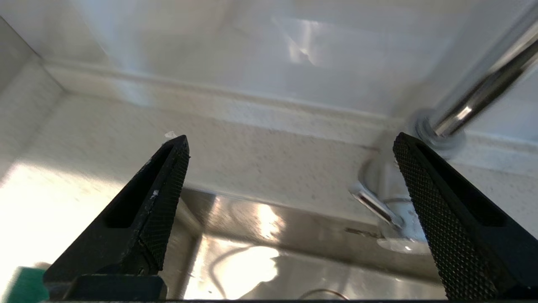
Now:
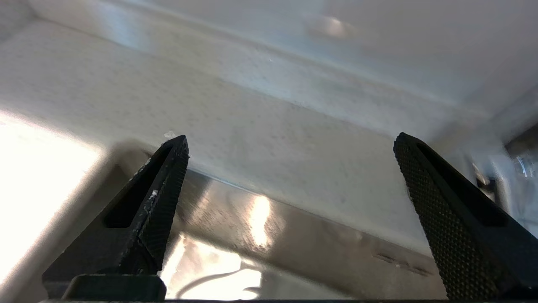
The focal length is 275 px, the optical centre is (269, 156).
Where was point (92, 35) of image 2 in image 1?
[109, 99]
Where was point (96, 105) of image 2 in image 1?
[127, 158]
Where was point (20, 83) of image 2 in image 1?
[70, 149]
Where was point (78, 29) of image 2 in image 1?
[98, 96]
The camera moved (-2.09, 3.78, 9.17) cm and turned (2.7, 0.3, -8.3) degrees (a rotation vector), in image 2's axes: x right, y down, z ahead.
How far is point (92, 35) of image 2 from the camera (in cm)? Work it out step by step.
Same point in image 1: (109, 99)
Lens distortion: small
Corrected for the turn = (109, 99) rotated by (-2.7, -0.3, 8.3) degrees = (118, 90)
Shift in y = 90 - 35 = 55 px
Pixels from centre = 90 - 156 = -66 px
Depth = (focal length * move down - pixels from centre * move ahead) / shift = (275 * 3.78 - (-66) * 9.17) / 55 = (1039.5 - (-605.22)) / 55 = 1644.72 / 55 = 29.9 cm
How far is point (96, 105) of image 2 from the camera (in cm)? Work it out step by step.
Same point in image 1: (127, 158)
Lens distortion: small
Corrected for the turn = (127, 158) rotated by (-2.7, -0.3, 8.3) degrees = (125, 150)
Shift in y = 150 - 105 = 45 px
Pixels from centre = 150 - 156 = -6 px
Depth = (focal length * move down - pixels from centre * move ahead) / shift = (275 * 3.78 - (-6) * 9.17) / 45 = (1039.5 - (-55.02)) / 45 = 1094.52 / 45 = 24.3 cm
